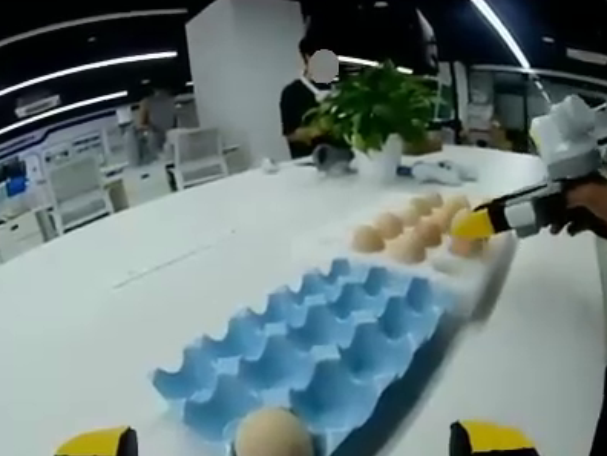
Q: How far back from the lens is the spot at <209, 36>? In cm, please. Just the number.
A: 324.4
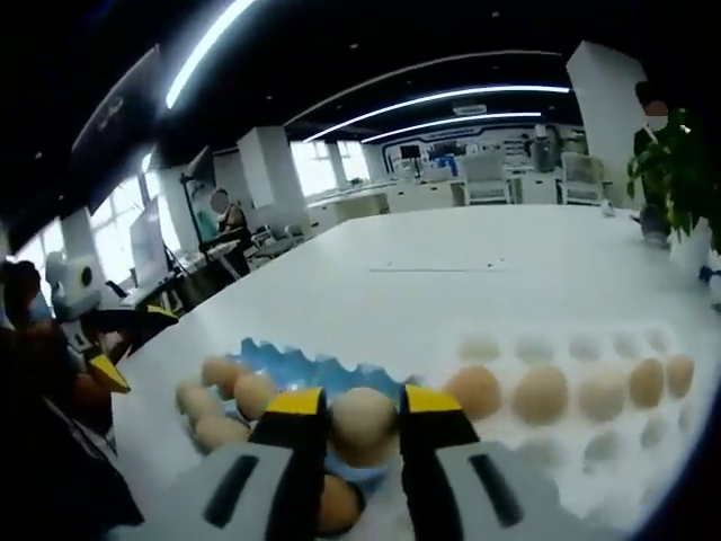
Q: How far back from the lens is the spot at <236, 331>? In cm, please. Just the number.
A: 37.6
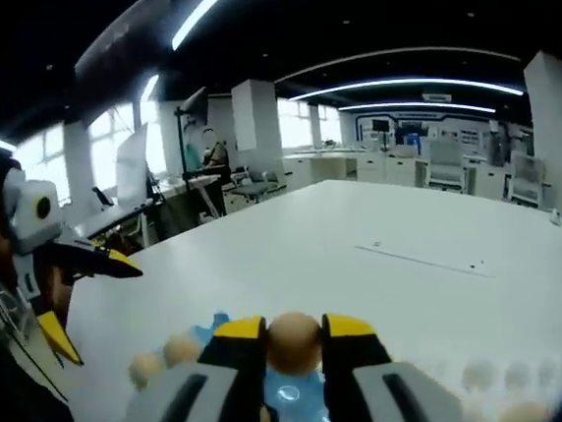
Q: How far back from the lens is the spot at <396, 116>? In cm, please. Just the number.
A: 546.0
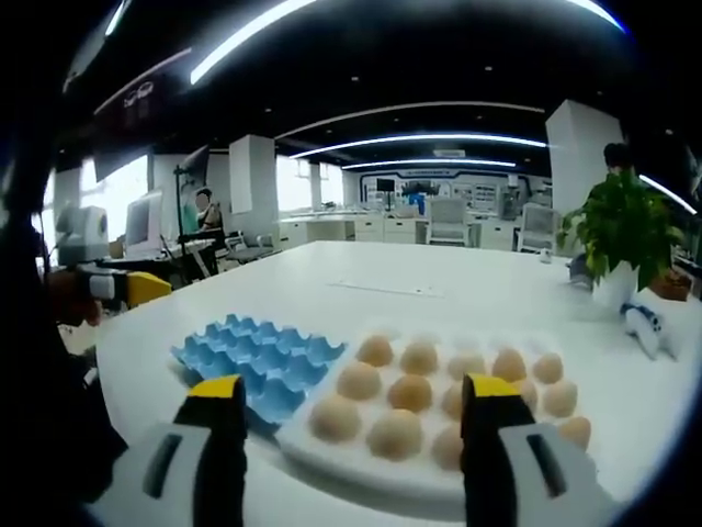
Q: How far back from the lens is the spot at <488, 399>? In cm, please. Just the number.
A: 7.3
